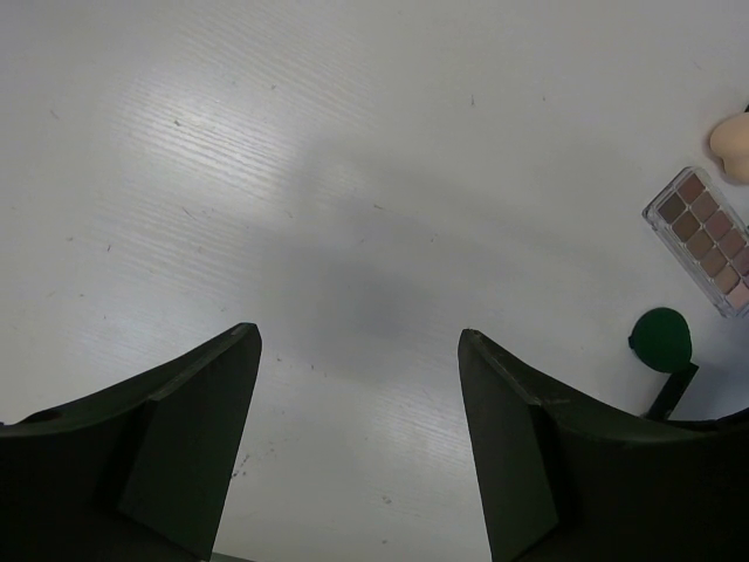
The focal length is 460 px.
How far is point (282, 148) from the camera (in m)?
0.301
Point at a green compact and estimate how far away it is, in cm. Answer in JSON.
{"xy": [661, 340], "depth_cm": 37.3}
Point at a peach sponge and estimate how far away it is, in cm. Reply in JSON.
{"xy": [734, 139], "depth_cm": 32.3}
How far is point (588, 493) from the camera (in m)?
0.058
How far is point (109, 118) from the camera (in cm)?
28.2
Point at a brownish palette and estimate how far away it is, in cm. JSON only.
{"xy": [706, 241], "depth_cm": 35.9}
